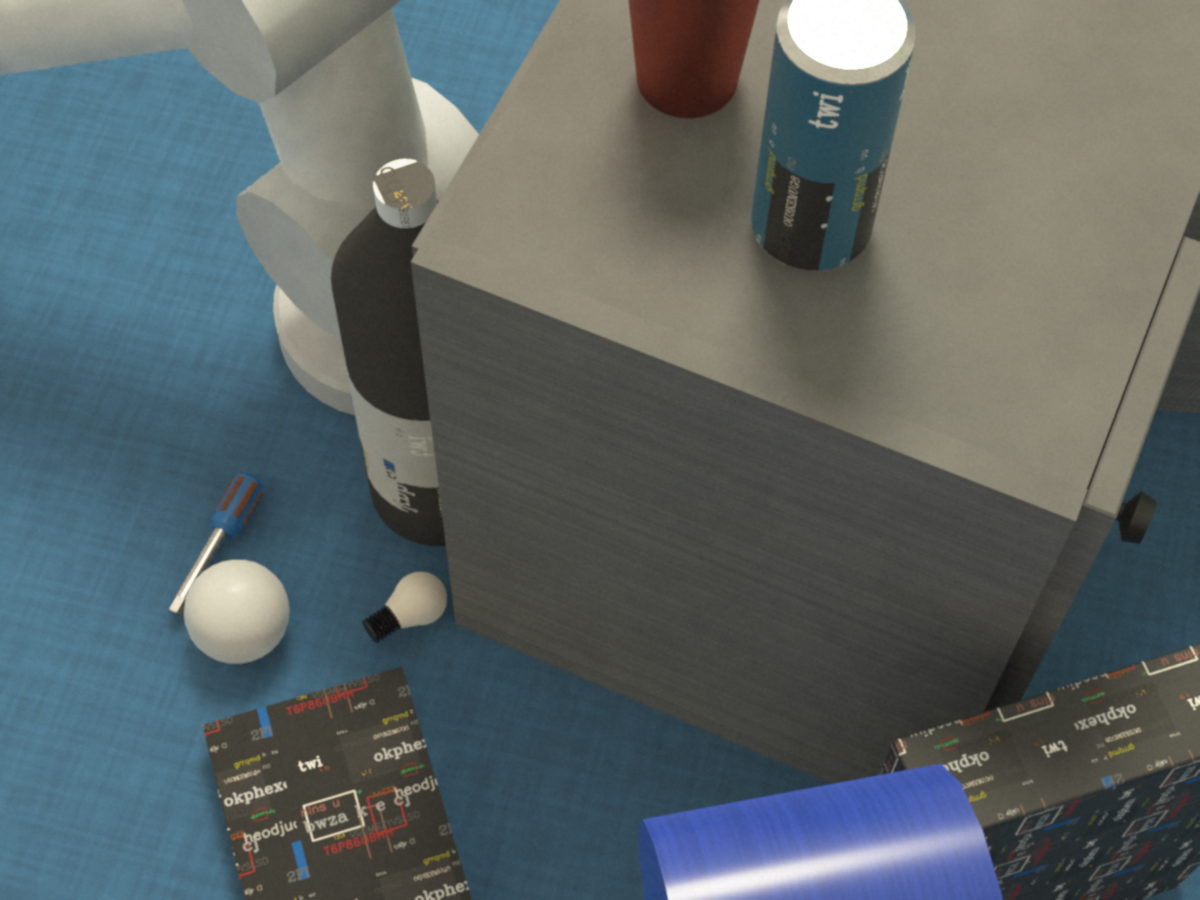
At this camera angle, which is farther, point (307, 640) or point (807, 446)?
point (307, 640)

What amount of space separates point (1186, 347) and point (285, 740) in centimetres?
58.3

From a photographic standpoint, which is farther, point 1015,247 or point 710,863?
point 1015,247

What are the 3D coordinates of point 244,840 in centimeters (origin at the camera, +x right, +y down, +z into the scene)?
(-19.6, 21.5, 111.1)

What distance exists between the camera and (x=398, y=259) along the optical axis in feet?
3.287

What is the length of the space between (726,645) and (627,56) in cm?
32.0

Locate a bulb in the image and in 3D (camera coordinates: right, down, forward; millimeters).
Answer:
(408,606), at (-113, 92, 1183)

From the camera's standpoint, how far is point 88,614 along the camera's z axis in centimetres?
120.7

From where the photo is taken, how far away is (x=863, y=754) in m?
1.105

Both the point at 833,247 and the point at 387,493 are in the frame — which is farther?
the point at 387,493

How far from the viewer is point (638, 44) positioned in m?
0.881

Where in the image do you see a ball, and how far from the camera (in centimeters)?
[236, 611], 114.7 centimeters

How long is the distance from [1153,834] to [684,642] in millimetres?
259

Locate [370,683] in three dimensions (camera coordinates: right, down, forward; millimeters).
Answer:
(-132, 134, 1156)

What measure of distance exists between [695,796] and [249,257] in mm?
469

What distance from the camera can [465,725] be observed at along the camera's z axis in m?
1.176

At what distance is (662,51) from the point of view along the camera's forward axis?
0.868 m

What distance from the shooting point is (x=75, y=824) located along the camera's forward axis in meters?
1.145

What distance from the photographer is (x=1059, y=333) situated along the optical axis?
0.857 meters
